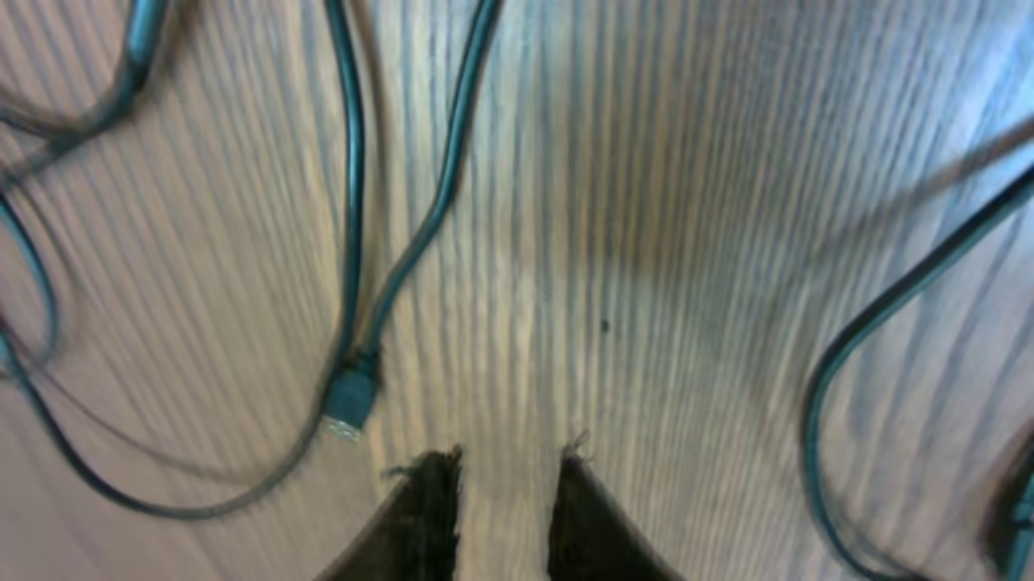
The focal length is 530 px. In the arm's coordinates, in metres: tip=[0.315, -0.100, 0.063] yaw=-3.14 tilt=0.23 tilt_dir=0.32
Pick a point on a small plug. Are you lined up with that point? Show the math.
Small plug: at (353, 384)
Where the gripper would land: (566, 293)
Gap right in the picture ≈ -0.076 m
Gap up in the picture ≈ -0.047 m
Picture right, in the arm's axes = (cos(yaw), sin(yaw)) = (cos(-3.14), sin(-3.14)) = (-1.000, -0.002)
Picture up, in the arm's axes = (-sin(yaw), cos(yaw)) = (0.002, -1.000)
Move = gap right × picture right + gap up × picture up = -0.076 × (-1.000, -0.002) + (-0.047) × (0.002, -1.000) = (0.076, 0.047) m
Target = tip + move = (0.315, -0.100) + (0.076, 0.047) = (0.391, -0.053) m
Length of the move = √(0.076² + 0.047²) = 0.089 m
Lined up (within 0.02 m)? 0.089 ≥ 0.02, so no
